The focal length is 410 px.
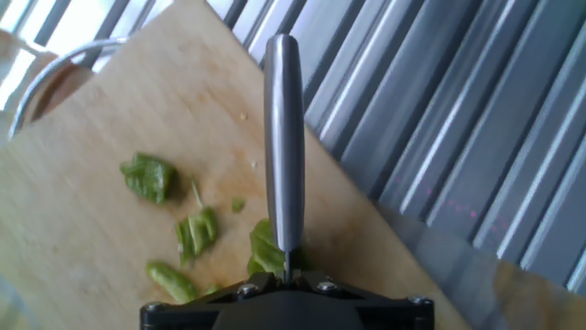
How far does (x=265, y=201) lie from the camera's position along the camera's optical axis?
295 millimetres

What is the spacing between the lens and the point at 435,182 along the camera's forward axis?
31.5 cm

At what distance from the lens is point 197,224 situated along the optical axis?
285 millimetres

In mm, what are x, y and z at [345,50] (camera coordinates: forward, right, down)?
(318, 38, -85)

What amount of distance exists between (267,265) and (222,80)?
0.134 m

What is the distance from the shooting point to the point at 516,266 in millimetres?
313

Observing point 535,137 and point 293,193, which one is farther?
point 535,137

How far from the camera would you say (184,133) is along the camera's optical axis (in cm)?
29.7

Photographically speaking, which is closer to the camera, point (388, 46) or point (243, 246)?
point (243, 246)

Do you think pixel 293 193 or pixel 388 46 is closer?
pixel 293 193

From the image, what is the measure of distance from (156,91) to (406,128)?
18.7 cm

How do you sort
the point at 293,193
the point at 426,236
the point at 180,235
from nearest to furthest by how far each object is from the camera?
the point at 293,193 → the point at 180,235 → the point at 426,236

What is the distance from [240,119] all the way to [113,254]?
13.1 cm

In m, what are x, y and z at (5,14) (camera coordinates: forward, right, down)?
(0.319, -0.225, -0.114)

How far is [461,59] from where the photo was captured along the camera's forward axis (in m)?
0.318

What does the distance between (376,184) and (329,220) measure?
0.049 metres

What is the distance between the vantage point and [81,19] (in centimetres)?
31.8

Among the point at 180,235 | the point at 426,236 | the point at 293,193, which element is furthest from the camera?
the point at 426,236

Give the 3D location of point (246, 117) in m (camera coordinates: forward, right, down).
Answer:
(0.297, -0.035, -0.031)

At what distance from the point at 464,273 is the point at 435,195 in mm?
62

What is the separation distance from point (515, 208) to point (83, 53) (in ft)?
1.136

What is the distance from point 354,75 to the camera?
317 millimetres

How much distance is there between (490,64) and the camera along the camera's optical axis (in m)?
0.318
